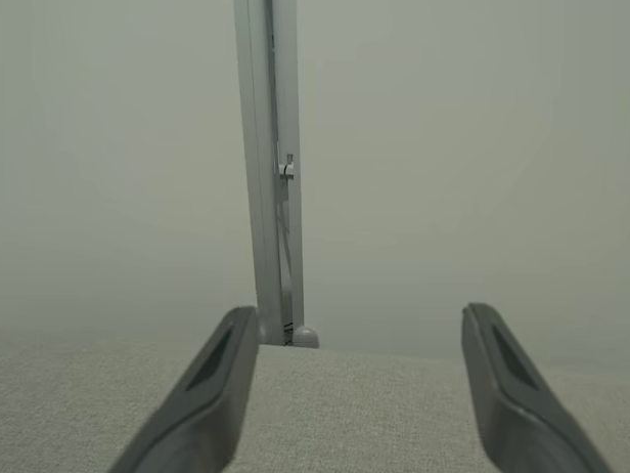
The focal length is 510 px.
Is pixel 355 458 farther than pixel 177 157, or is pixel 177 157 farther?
pixel 177 157

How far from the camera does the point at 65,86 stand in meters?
0.743

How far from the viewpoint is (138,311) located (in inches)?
31.93

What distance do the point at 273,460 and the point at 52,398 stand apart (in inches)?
7.36

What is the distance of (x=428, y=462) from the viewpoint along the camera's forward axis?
11.91 inches

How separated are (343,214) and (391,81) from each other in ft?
0.602

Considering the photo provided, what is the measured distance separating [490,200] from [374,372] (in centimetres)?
33.6

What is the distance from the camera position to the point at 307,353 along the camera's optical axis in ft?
1.484

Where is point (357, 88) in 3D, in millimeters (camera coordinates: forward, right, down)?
(658, 55, -188)

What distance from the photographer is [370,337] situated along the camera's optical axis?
744mm

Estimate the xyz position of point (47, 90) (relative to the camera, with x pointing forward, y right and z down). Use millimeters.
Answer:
(751, -374, -204)

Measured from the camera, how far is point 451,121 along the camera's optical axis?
2.097 feet

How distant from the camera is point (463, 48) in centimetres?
61.6

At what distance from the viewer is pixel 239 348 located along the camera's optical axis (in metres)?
0.094

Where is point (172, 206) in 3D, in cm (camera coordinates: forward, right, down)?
(75.2, -20.5, -4.3)

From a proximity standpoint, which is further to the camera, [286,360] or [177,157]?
[177,157]

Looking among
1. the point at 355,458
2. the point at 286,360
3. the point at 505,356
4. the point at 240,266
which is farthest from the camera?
the point at 240,266

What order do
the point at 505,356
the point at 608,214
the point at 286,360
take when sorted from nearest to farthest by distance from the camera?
the point at 505,356, the point at 286,360, the point at 608,214

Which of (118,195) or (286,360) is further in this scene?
(118,195)

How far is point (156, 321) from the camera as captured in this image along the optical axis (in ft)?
2.653

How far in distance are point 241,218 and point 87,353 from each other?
1.041 feet

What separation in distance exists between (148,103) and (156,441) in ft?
2.330

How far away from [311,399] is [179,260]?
455 millimetres
